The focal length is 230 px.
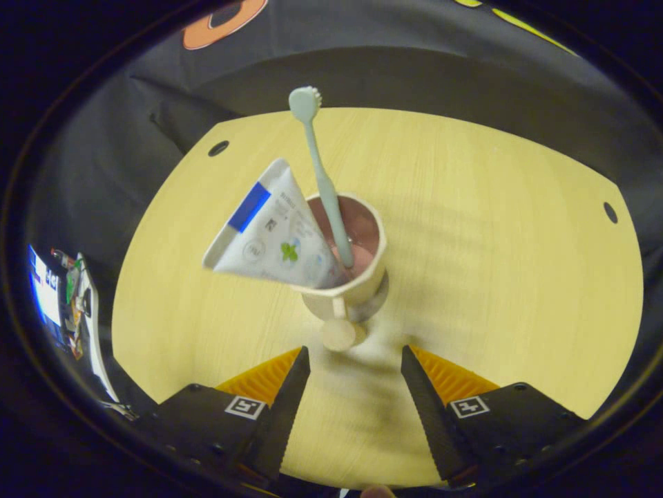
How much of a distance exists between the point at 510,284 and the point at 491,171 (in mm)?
195

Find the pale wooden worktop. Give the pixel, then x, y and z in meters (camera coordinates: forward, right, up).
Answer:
(501,277), at (0.192, 0.189, -0.035)

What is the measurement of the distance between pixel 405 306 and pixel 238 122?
0.608m

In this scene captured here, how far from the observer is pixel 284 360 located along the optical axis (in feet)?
0.385

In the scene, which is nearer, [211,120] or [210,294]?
[210,294]

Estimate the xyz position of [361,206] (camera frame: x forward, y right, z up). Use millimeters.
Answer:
(159, 22, 35)

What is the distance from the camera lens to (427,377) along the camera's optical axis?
0.291 ft

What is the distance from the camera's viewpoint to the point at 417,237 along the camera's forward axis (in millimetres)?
235

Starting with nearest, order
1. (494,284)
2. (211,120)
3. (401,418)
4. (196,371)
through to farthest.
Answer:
(401,418), (494,284), (196,371), (211,120)

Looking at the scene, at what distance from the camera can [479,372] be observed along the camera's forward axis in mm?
157

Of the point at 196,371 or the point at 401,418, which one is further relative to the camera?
the point at 196,371

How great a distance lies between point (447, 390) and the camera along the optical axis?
73 mm

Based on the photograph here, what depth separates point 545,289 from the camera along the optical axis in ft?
0.550

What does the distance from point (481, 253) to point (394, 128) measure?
0.276m

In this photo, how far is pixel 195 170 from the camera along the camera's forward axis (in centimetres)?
40.2

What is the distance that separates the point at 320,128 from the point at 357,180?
6.91 inches

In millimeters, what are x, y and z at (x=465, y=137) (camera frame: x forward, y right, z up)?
(287, 224, 225)

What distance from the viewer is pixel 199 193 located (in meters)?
0.357

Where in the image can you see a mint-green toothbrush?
[322, 180]

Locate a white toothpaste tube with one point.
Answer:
(267, 235)

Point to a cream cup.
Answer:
(356, 280)
